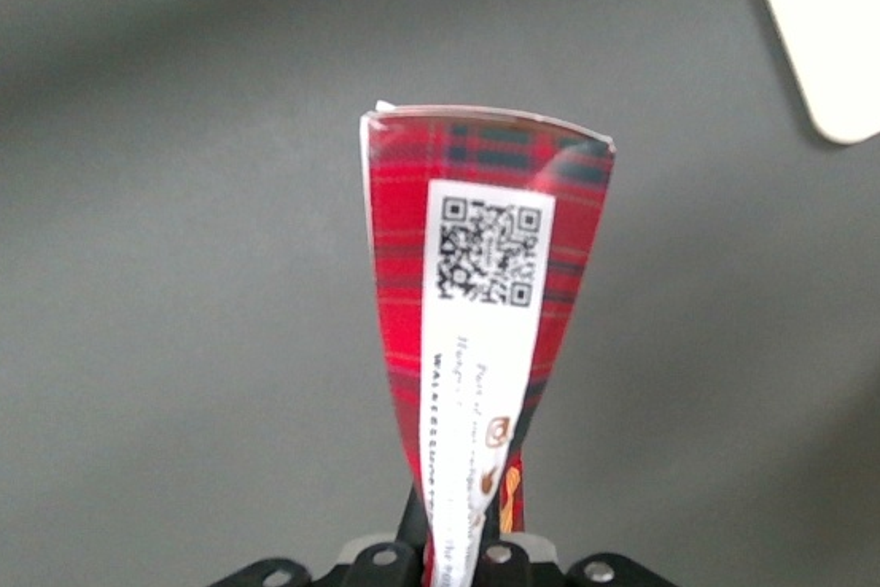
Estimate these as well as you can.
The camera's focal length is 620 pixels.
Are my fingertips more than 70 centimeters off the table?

nope

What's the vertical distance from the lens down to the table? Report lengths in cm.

about 50.5 centimeters

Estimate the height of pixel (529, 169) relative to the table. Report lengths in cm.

about 41.0 centimeters

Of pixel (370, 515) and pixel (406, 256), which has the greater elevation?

pixel (406, 256)

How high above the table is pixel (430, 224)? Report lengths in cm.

about 41.0 centimeters

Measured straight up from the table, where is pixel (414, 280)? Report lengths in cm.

about 40.9 centimeters

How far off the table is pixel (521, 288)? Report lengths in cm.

about 41.0 centimeters

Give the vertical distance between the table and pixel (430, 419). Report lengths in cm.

about 41.0 centimeters

